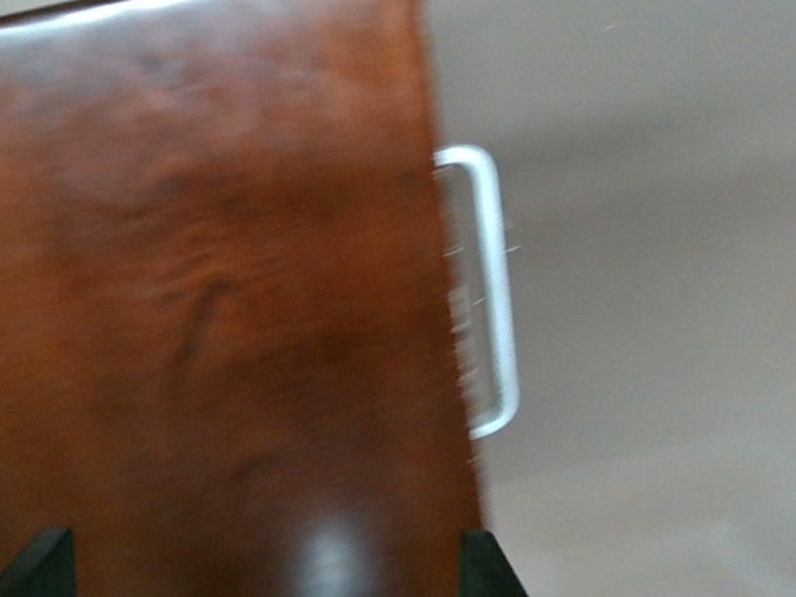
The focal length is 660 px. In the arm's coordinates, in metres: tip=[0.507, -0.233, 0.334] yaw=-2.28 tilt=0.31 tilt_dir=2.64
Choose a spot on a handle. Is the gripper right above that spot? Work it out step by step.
Handle: at (469, 164)
Going straight down, the gripper lands at: (264, 334)
Offset right in the image ≈ 0.150 m
Offset up in the image ≈ 0.030 m
Image right, in the arm's axes = (cos(yaw), sin(yaw)) = (cos(-2.28), sin(-2.28)) = (-0.651, -0.759)
Image up, in the arm's axes = (-sin(yaw), cos(yaw)) = (0.759, -0.651)
Move = offset right × image right + offset up × image up = 0.150 × (-0.651, -0.759) + 0.030 × (0.759, -0.651) = (-0.075, -0.133) m
New position = tip + move = (0.507, -0.233) + (-0.075, -0.133) = (0.432, -0.366) m
Distance to move = √((-0.075)² + (-0.133)²) = 0.153 m
Lined up (within 0.02 m)? 0.153 ≥ 0.02, so no
